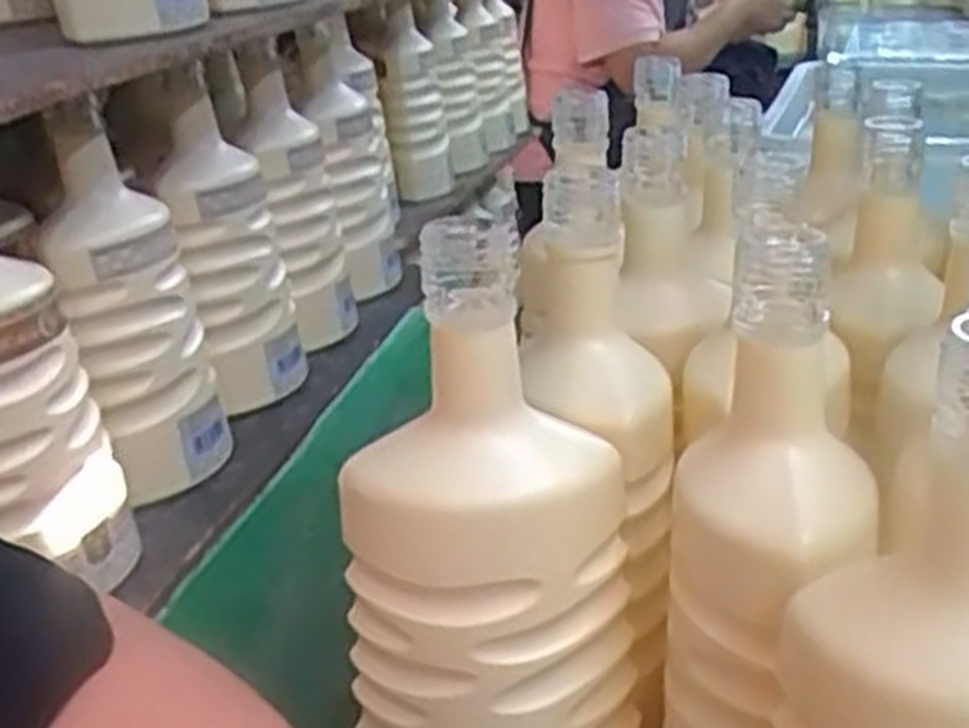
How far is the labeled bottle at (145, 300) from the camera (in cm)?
64.5
